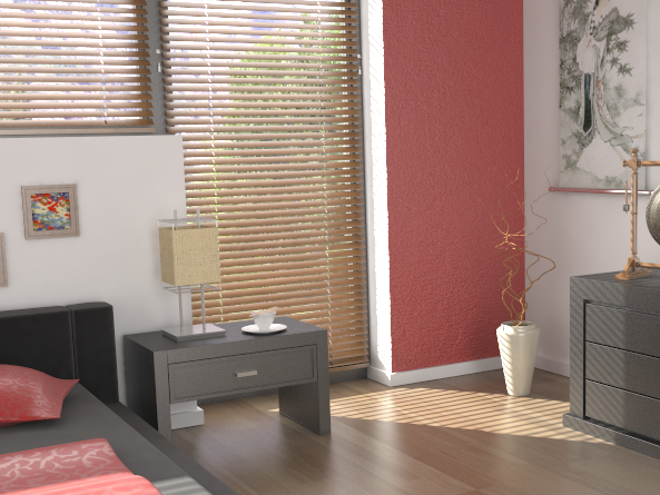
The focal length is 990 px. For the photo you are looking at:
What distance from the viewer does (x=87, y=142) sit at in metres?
3.86

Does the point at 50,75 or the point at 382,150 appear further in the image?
the point at 382,150

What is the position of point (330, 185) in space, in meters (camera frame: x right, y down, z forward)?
(0.00, -0.29, 4.67)

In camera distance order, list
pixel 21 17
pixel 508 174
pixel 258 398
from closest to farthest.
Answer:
pixel 21 17
pixel 258 398
pixel 508 174

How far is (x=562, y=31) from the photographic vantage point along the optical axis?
4580 millimetres

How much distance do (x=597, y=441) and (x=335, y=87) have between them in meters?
2.02

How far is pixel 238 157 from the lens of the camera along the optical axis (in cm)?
450

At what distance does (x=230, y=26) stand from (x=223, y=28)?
8 centimetres

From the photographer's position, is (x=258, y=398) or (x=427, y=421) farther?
(x=258, y=398)

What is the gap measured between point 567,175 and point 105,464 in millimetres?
2814

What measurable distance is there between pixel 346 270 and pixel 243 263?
52cm

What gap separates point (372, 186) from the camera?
15.5ft

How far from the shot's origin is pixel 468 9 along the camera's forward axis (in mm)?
4713

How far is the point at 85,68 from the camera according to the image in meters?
4.12

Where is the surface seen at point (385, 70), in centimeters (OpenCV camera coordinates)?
(26, -81, 453)

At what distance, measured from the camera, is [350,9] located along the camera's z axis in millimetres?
4673

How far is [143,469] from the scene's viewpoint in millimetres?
2594

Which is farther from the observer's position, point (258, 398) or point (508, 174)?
point (508, 174)

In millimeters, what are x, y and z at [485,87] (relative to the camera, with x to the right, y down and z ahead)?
(758, -777, 4793)

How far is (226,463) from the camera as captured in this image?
361 cm

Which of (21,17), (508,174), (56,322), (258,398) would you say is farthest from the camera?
(508,174)

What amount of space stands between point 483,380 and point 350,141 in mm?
1310

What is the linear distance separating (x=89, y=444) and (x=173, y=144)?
163 centimetres
